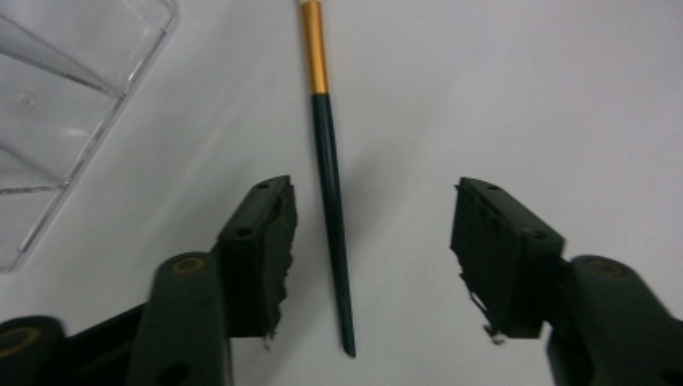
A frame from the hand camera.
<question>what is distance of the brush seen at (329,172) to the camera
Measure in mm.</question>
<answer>about 143 millimetres</answer>
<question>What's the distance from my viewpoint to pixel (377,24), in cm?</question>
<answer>about 14.3 centimetres</answer>
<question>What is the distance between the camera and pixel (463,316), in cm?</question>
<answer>about 15.5 centimetres</answer>
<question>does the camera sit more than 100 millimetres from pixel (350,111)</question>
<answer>yes</answer>
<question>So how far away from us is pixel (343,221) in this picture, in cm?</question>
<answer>about 14.7 centimetres</answer>
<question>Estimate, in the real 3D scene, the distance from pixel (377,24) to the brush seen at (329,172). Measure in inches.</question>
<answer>about 2.5 inches</answer>
